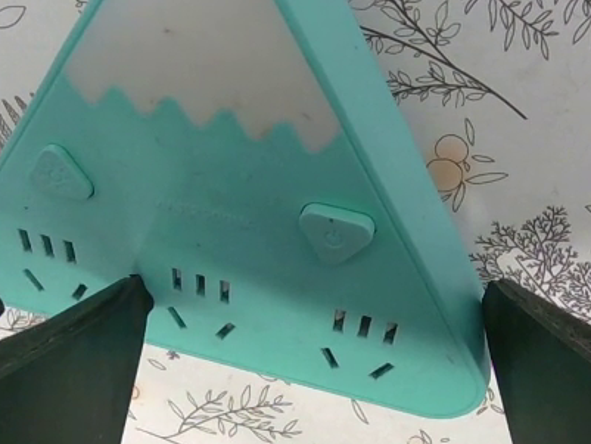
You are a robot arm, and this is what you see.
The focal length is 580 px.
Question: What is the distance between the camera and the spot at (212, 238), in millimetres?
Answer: 132 mm

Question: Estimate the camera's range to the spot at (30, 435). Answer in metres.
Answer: 0.091 m

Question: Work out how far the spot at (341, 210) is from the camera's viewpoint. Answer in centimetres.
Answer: 11.8 cm

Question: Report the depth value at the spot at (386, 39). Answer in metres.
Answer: 0.144 m

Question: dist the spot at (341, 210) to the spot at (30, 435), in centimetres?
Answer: 6.7 cm

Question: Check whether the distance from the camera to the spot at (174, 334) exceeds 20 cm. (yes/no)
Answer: no

